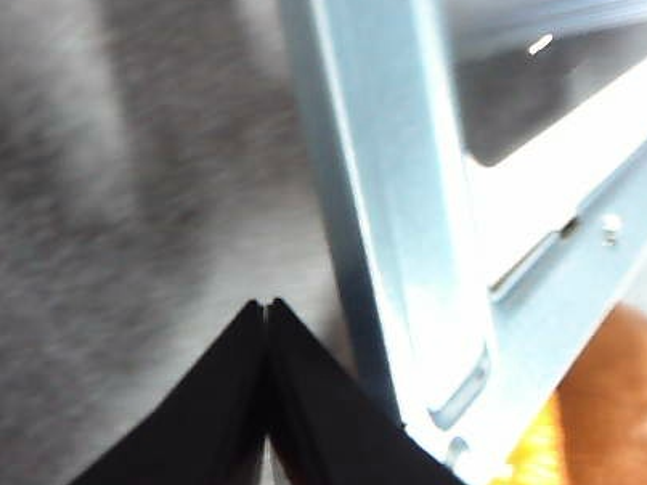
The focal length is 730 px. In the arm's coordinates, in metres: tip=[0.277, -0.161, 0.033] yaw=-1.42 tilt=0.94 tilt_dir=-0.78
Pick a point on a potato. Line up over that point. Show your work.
Potato: at (634, 416)
Going straight down, the gripper lands at: (273, 319)
Error right in the image ≈ 0.127 m
Error up in the image ≈ -0.035 m
Image right, in the arm's axes = (cos(yaw), sin(yaw)) = (cos(-1.42), sin(-1.42)) = (0.150, -0.989)
Image up, in the arm's axes = (-sin(yaw), cos(yaw)) = (0.989, 0.150)
Move = error right * image right + error up * image up = 0.127 * (0.150, -0.989) + (-0.035) * (0.989, 0.150) = (-0.016, -0.131) m
Target = tip + move = (0.277, -0.161) + (-0.016, -0.131) = (0.261, -0.292) m
Length of the move = sqrt((-0.016)^2 + (-0.131)^2) = 0.132 m
Lined up to begin with (within 0.02 m)? 0.132 >= 0.02, so no
